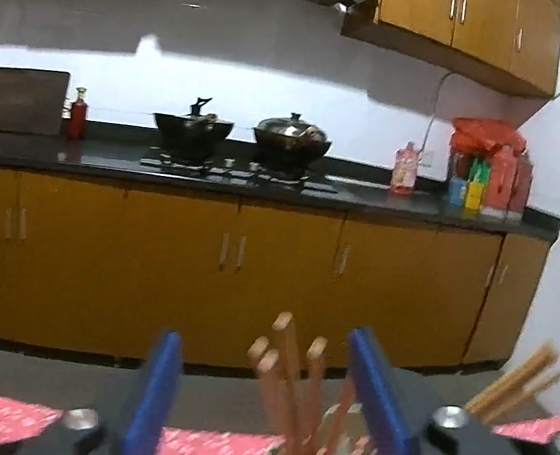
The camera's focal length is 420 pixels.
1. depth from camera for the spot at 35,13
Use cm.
~153.0cm
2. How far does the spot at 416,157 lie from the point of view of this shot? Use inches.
~80.1in
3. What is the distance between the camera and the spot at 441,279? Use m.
~1.680m
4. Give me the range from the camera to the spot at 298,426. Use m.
~0.237m
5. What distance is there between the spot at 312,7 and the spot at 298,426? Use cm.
~197.7cm
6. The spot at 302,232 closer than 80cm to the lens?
no
